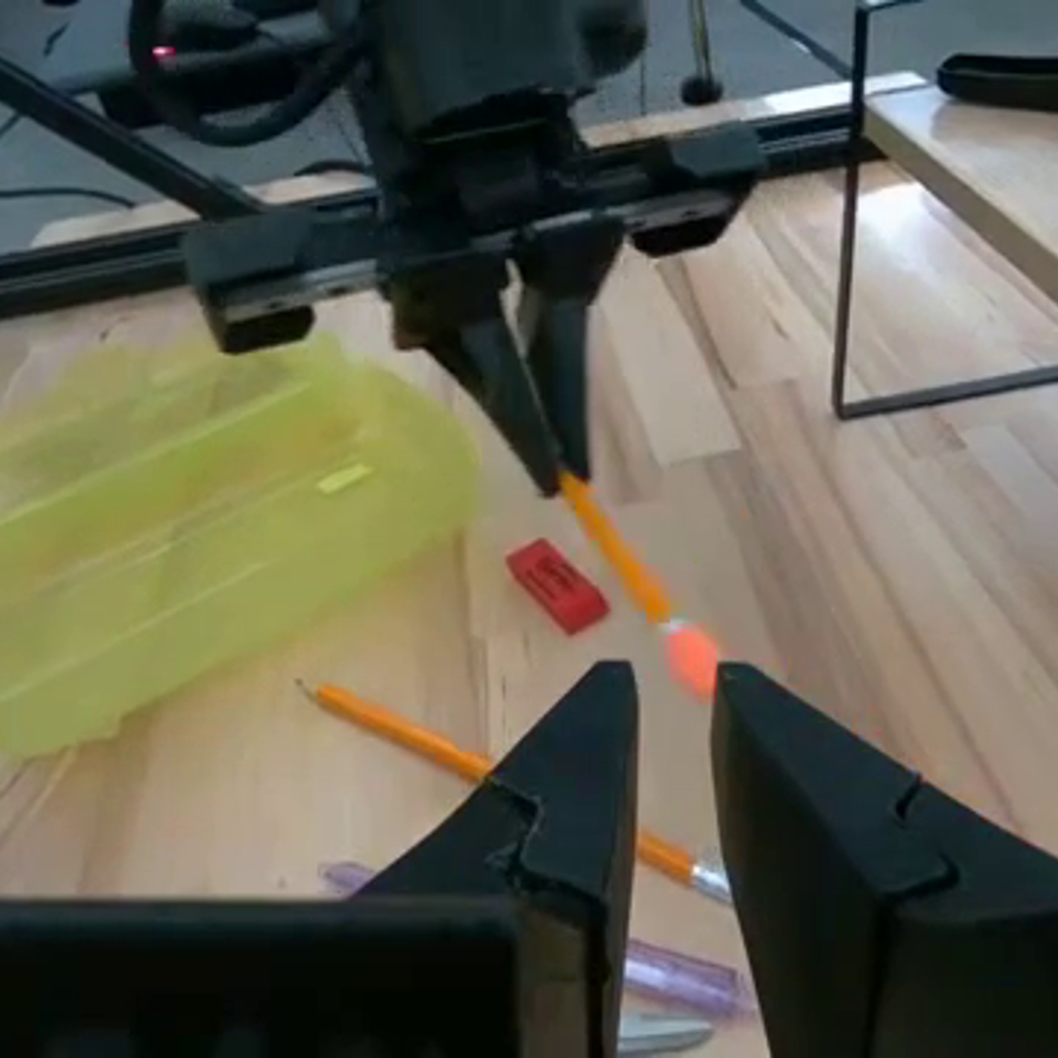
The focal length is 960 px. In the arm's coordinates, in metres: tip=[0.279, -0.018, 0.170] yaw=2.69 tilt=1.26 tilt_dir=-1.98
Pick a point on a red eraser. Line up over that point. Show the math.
Red eraser: at (553, 583)
Going straight down, the gripper lands: below the picture
Offset right in the picture ≈ -0.048 m
Offset up in the picture ≈ 0.216 m
Picture right, in the arm's axes = (cos(yaw), sin(yaw)) = (cos(2.69), sin(2.69)) = (-0.900, 0.436)
Picture up, in the arm's axes = (-sin(yaw), cos(yaw)) = (-0.436, -0.900)
Move = offset right · picture right + offset up · picture up = -0.048 · (-0.900, 0.436) + 0.216 · (-0.436, -0.900) = (-0.051, -0.215) m
Target = tip + move = (0.279, -0.018) + (-0.051, -0.215) = (0.228, -0.233) m
Distance to move = √((-0.051)² + (-0.215)²) = 0.221 m
Lined up before moving (within 0.02 m)? 0.221 ≥ 0.02, so no
